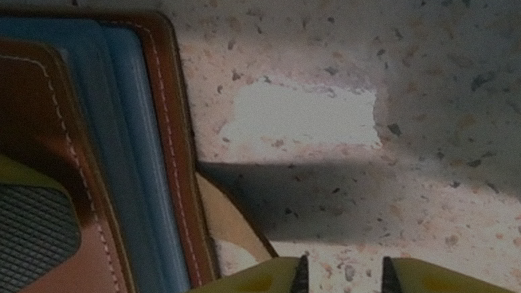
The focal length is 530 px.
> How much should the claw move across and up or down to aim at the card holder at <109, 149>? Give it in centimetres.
5 centimetres left and 1 centimetre up
